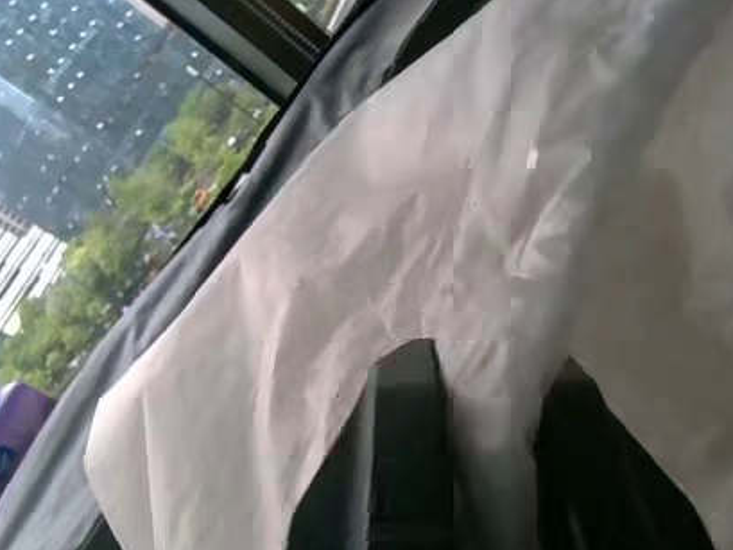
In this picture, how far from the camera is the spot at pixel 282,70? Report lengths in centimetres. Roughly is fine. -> 105 cm.
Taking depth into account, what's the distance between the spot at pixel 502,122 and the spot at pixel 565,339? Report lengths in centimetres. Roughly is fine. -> 6 cm.
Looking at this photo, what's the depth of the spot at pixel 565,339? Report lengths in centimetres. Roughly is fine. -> 8 cm.
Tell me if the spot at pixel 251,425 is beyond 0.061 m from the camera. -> Yep.
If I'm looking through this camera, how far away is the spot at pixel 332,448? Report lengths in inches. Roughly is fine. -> 3 in.
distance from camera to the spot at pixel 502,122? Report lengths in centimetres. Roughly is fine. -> 12 cm.
